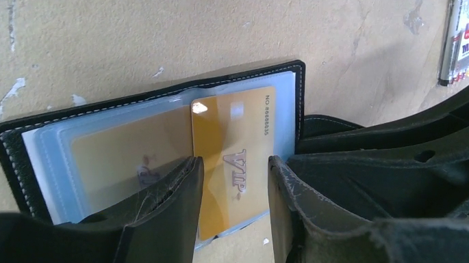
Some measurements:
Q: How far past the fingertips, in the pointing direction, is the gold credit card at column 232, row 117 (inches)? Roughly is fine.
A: 1 in
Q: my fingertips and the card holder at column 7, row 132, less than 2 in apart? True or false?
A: false
